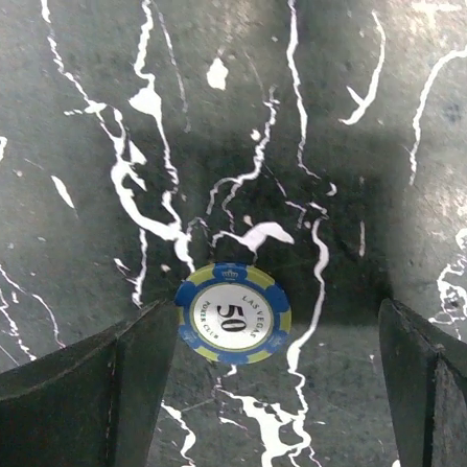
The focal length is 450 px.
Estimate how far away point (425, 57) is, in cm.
11.6
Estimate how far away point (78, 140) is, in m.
0.128
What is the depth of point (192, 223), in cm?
13.9
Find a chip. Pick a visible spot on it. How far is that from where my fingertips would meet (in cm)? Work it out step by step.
Where the fingertips would meet: at (274, 309), depth ~ 14.9 cm
Chip: at (231, 300), depth ~ 14.7 cm
Forward = object depth - fingertip depth = 14.7 - 14.9 = -0.2 cm
Right of the fingertips ~ -1.4 cm
Down from the fingertips ~ -0.3 cm
Straight-line distance = sqrt(forward**2 + right**2 + down**2) = sqrt((-0.2)**2 + (-1.4)**2 + (-0.3)**2) = 1.4 cm
